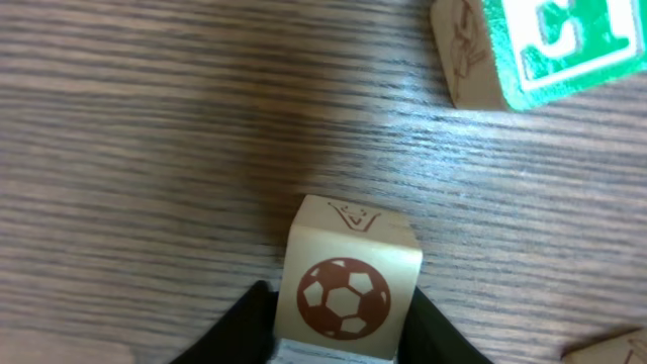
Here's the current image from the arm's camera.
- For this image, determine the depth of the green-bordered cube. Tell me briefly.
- Maybe 2.4 inches.
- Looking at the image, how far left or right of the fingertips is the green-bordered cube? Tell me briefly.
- Around 1.5 inches to the right.
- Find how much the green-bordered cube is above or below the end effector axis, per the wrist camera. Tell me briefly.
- Approximately 2.7 inches up.
